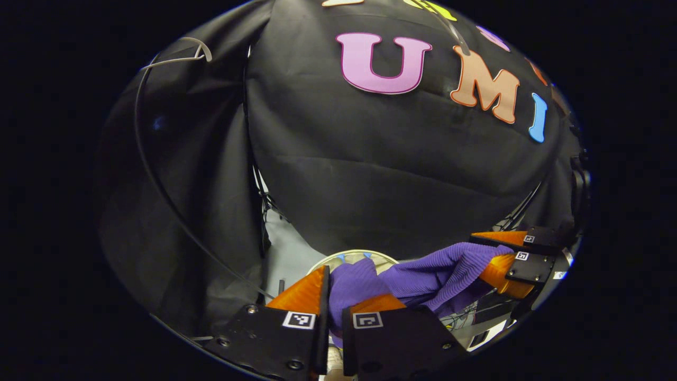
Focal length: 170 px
Question: Ranking point column 393, row 219 and the garment at column 423, row 275 by distance from the camera, which comes out farther?
Answer: point column 393, row 219

Question: Could you tell me how far apart the garment at column 423, row 275 and point column 221, row 222 really are in centimeters?
Answer: about 60.4cm

Question: Tell me by how much point column 276, row 273 is farther from the camera than point column 221, row 222. Use centimeters.
Answer: about 28.8cm

Question: Give me the range from the camera to point column 463, row 145. Use centimeters.
Answer: about 43.3cm

Question: I want to know how far point column 322, row 315 is from the camera. Use centimeters.
Answer: about 7.0cm

Question: I want the one farther from the camera, point column 421, row 202 or point column 226, row 203.
Answer: point column 421, row 202

